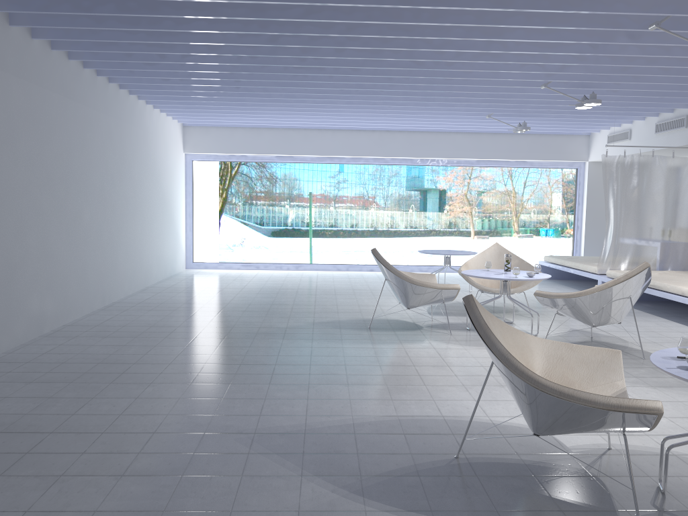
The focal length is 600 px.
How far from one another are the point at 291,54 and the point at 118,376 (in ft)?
10.1

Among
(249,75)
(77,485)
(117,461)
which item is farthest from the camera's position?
(249,75)

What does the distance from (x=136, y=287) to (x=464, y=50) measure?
5033mm

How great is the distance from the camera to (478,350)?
4819 mm

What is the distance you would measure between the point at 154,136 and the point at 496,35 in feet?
17.6

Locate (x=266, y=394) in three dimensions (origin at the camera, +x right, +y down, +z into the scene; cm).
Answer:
(-47, 82, 361)

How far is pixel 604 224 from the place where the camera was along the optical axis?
10495 millimetres

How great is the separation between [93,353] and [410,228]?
8.43 metres

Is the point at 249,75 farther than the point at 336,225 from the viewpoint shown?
No

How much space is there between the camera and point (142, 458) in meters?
2.67

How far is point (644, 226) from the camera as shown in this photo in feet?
25.2

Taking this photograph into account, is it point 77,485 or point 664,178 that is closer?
point 77,485

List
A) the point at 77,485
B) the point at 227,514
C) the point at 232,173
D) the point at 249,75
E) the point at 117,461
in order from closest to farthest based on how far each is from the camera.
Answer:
the point at 227,514
the point at 77,485
the point at 117,461
the point at 249,75
the point at 232,173

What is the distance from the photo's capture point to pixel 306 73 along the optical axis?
596 centimetres

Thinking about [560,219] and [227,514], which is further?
[560,219]

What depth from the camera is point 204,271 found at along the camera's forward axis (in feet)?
33.1

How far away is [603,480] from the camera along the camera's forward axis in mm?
2529

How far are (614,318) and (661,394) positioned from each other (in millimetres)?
1152

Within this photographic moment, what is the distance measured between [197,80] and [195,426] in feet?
15.2

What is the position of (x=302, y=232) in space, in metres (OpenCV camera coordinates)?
(-0.84, -0.51, 12.10)

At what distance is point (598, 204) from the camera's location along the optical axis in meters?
10.5

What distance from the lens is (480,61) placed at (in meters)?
5.33

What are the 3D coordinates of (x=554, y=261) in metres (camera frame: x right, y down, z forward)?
(3.28, 0.06, 9.28)
